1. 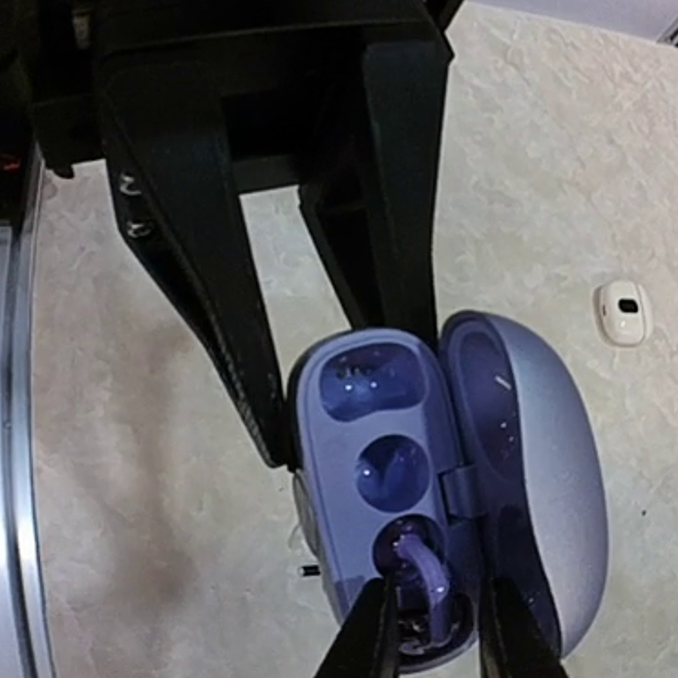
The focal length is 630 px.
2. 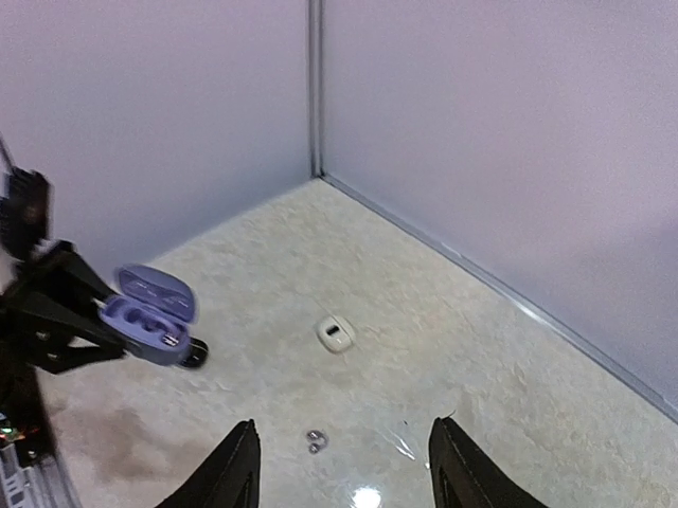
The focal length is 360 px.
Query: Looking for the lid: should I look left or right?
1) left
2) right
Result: 1
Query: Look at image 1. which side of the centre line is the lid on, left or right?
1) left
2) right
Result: 2
